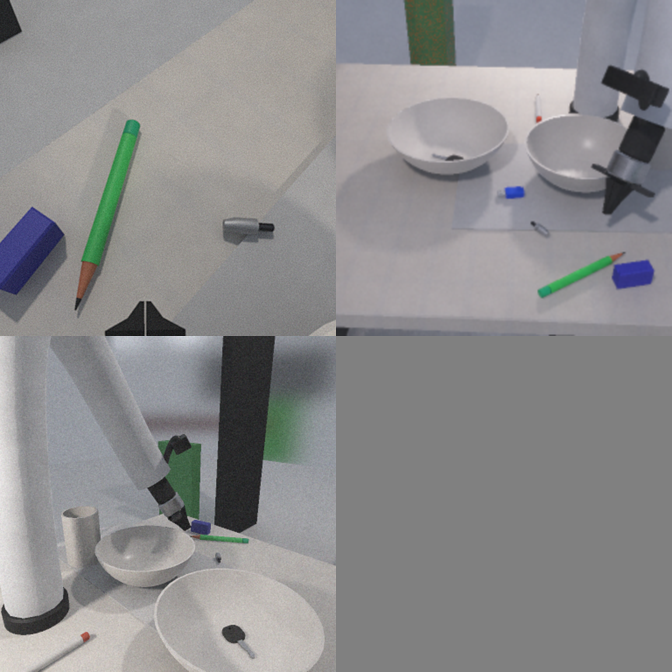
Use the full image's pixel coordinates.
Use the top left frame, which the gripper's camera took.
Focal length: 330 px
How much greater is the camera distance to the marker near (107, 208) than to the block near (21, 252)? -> 1.2 in
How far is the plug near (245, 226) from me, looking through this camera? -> 8.1 in
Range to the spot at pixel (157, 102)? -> 10.4 in
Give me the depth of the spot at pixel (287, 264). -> 8.1 in
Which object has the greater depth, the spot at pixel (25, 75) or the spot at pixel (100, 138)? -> the spot at pixel (25, 75)
